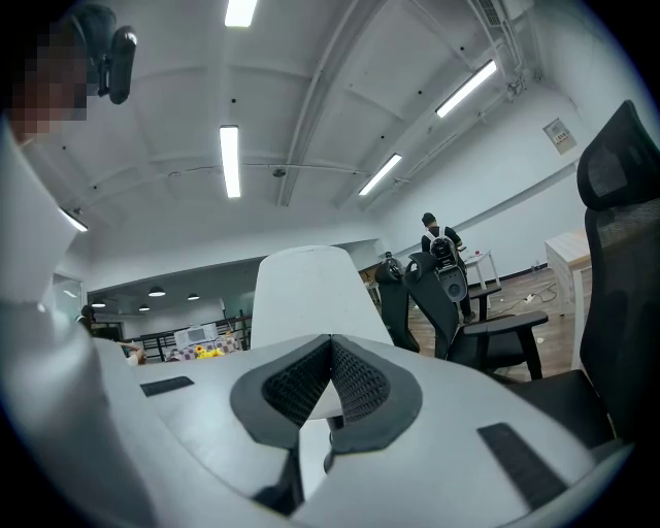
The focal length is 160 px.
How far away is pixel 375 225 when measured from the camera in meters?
4.75

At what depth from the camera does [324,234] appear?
4034mm

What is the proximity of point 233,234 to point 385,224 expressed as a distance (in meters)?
3.97

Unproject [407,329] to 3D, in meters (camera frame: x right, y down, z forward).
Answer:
(0.562, 0.519, 1.028)

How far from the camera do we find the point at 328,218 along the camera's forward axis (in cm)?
419.6

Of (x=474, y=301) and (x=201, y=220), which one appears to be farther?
(x=201, y=220)

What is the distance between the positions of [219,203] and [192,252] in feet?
4.08

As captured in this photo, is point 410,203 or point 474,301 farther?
point 410,203

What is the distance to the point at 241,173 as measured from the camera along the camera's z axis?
8.203 ft

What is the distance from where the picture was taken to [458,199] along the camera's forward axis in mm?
2578

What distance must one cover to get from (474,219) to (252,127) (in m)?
4.28

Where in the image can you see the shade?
(308, 289)

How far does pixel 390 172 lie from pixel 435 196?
116.4 cm

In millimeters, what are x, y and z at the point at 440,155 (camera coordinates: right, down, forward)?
(2368, -2259, 2603)

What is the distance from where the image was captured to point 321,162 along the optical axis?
2.86 m

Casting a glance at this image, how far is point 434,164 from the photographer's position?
278.7 centimetres

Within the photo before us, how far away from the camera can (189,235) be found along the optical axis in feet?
8.62

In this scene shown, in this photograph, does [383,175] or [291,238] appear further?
[291,238]
